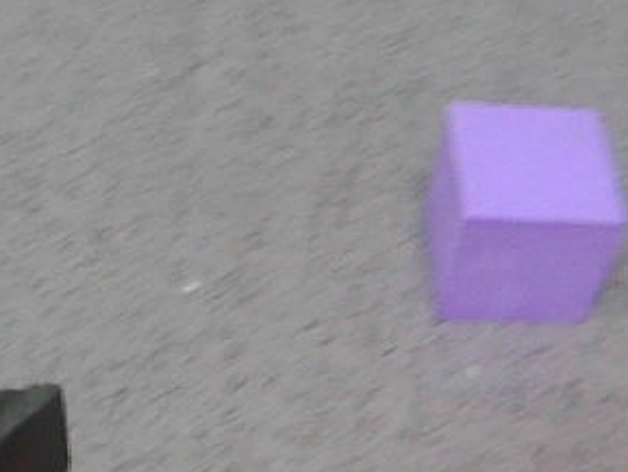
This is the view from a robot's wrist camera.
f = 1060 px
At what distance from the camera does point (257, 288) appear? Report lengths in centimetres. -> 41.8 cm.
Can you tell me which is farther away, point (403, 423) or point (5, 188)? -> Point (5, 188).
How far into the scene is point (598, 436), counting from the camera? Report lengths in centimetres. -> 38.3 cm.
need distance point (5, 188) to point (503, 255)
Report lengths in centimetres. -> 20.1 cm.
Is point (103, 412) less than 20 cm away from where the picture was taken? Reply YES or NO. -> NO.
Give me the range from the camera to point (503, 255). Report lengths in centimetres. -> 38.4 cm.
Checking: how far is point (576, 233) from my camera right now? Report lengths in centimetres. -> 37.6 cm.
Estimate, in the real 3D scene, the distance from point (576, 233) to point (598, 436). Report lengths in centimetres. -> 7.5 cm.
